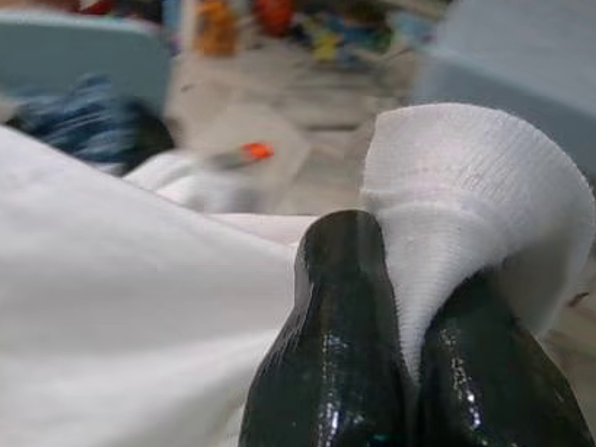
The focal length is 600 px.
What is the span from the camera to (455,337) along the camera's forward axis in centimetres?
6.2

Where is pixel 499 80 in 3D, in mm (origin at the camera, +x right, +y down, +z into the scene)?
(135, -96, 387)

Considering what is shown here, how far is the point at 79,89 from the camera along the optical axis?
42.5cm

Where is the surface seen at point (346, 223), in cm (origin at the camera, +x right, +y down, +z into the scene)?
(0.6, 0.0, 7.8)

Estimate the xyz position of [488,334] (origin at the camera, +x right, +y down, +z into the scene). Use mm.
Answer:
(21, 12, 62)

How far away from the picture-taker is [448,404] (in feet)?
0.192

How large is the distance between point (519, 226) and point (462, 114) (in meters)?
0.020

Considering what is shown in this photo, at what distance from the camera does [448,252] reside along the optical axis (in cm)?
7.1

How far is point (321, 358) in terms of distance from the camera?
60mm

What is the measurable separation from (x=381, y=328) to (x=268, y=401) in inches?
0.54

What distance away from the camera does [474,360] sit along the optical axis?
6.0cm

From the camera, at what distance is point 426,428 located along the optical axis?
0.060m

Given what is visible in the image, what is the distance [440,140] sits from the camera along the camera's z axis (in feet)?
0.275

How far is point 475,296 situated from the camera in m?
0.067
